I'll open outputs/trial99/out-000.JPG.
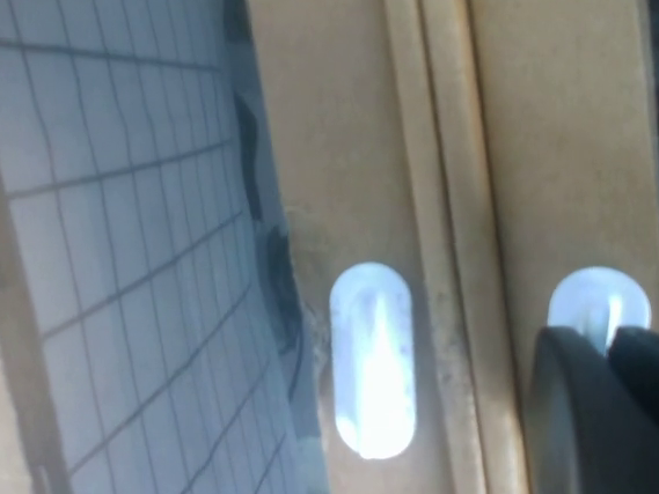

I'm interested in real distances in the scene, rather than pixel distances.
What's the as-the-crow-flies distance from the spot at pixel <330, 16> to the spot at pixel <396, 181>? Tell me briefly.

Estimated: 3.3 cm.

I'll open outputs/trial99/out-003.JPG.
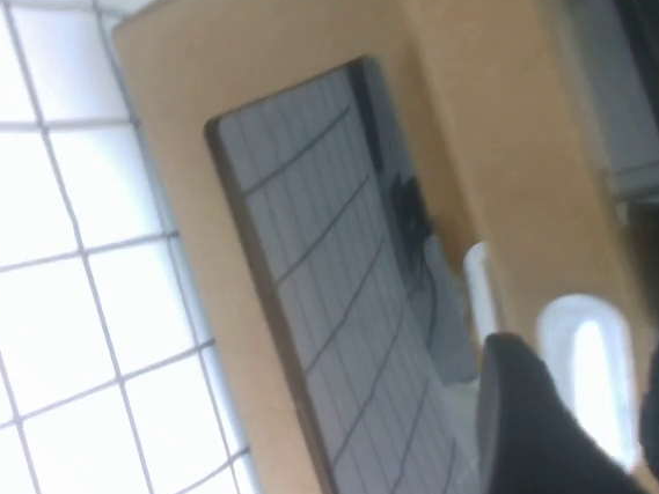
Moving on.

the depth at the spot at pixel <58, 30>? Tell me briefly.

Depth: 27.5 cm.

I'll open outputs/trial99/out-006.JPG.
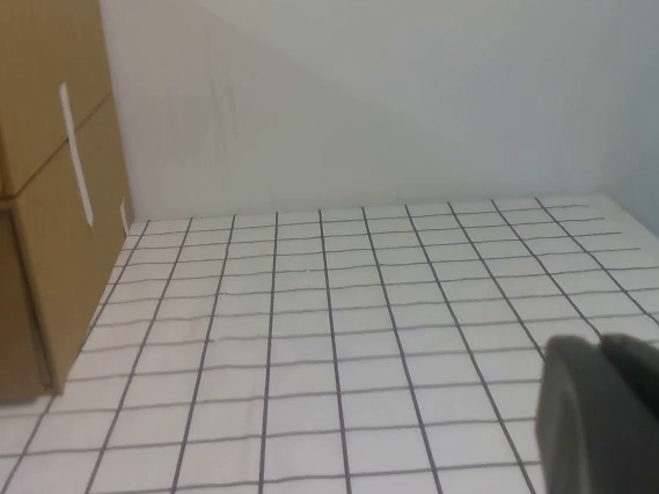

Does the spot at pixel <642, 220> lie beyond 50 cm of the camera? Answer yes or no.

Yes.

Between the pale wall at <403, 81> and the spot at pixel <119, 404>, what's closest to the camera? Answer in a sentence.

It's the spot at pixel <119, 404>.

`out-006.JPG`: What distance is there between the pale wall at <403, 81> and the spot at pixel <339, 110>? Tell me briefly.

Just about 7.2 cm.

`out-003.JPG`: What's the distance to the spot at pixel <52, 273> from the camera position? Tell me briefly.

Looks like 24.4 cm.

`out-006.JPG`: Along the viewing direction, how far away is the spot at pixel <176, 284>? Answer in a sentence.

The depth is 62.0 cm.

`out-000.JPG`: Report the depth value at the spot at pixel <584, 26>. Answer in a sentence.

The camera is 11.9 cm from the spot at pixel <584, 26>.

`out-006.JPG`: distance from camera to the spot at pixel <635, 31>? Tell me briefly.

Approximately 71.1 cm.

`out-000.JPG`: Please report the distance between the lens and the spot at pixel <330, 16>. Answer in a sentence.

The depth is 13.0 cm.

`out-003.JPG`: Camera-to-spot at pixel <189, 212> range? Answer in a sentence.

It's 28.4 cm away.

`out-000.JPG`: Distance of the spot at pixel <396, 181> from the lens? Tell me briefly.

Close to 13.4 cm.

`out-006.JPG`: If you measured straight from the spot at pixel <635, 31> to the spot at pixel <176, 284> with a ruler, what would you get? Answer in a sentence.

I'd say 51.6 cm.

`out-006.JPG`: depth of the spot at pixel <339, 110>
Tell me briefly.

Roughly 73.4 cm from the viewpoint.

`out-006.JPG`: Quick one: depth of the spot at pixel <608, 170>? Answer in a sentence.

That's 77.1 cm.

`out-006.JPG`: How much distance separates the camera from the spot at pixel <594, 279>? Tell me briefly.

58.8 cm or so.

